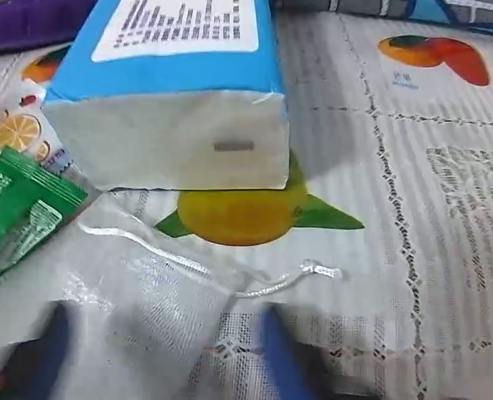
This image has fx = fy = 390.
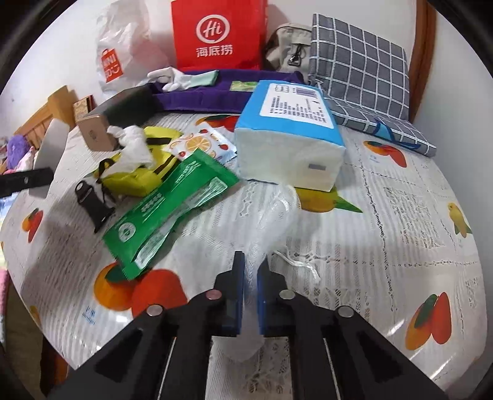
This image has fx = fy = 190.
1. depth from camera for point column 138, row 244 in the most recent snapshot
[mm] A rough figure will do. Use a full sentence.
From the lens, point column 138, row 244 in the most recent snapshot is about 127 millimetres away.
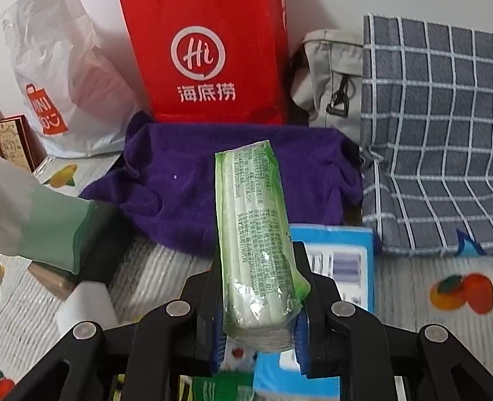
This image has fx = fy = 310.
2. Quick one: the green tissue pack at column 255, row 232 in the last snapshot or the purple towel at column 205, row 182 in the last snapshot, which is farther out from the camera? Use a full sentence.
Comparing the purple towel at column 205, row 182 in the last snapshot with the green tissue pack at column 255, row 232 in the last snapshot, the object at greater depth is the purple towel.
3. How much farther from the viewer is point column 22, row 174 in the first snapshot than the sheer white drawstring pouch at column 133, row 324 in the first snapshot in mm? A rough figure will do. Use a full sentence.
Point column 22, row 174 in the first snapshot is more remote from the camera than the sheer white drawstring pouch at column 133, row 324 in the first snapshot by 23 millimetres.
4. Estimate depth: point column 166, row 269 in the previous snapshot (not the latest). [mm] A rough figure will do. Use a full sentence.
The estimated depth of point column 166, row 269 in the previous snapshot (not the latest) from the camera is 121 millimetres.
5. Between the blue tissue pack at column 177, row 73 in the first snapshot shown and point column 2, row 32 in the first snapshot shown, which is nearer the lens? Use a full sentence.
In the comparison between point column 2, row 32 in the first snapshot shown and the blue tissue pack at column 177, row 73 in the first snapshot shown, the closer to the camera is the blue tissue pack at column 177, row 73 in the first snapshot shown.
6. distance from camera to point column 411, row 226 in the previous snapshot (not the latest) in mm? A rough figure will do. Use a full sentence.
In camera coordinates, point column 411, row 226 in the previous snapshot (not the latest) has a depth of 145 millimetres.
